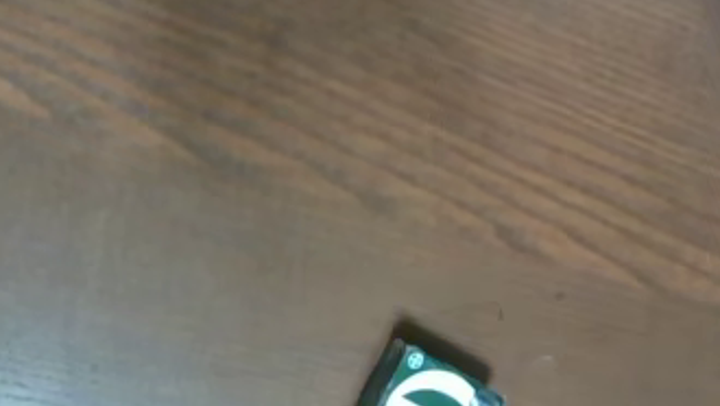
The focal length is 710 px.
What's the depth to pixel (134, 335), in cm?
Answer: Seen from the camera, pixel (134, 335) lies at a depth of 33.6cm.
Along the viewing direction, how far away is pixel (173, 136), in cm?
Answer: Pixel (173, 136) has a depth from the camera of 35.0cm.
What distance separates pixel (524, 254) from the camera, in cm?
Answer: Seen from the camera, pixel (524, 254) lies at a depth of 40.6cm.
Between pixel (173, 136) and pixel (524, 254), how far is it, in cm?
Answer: The segment joining pixel (524, 254) and pixel (173, 136) has a length of 20.3cm.
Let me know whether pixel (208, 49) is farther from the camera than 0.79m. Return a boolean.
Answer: false
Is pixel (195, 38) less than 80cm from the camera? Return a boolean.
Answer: true
